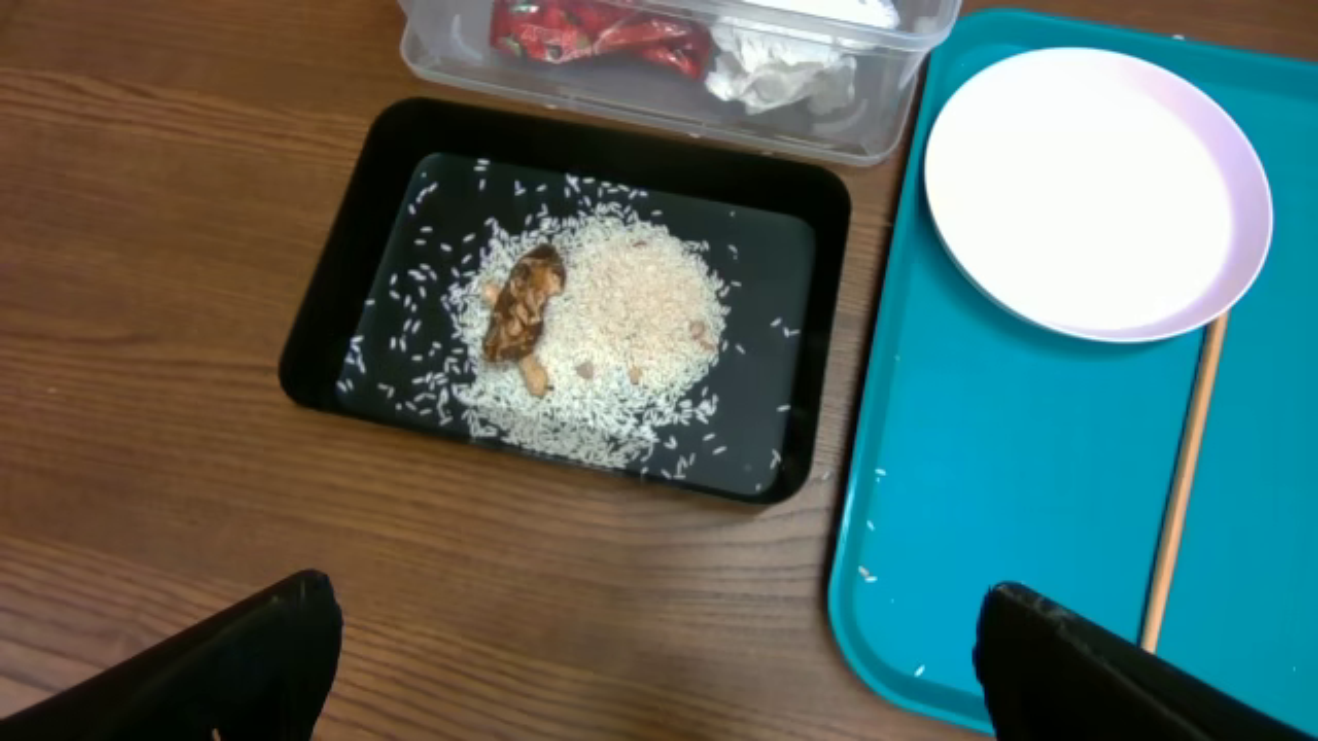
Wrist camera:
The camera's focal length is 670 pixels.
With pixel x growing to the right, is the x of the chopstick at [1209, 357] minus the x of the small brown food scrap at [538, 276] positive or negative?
Positive

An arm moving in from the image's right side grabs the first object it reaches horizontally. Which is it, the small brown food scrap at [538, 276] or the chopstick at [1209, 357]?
The chopstick

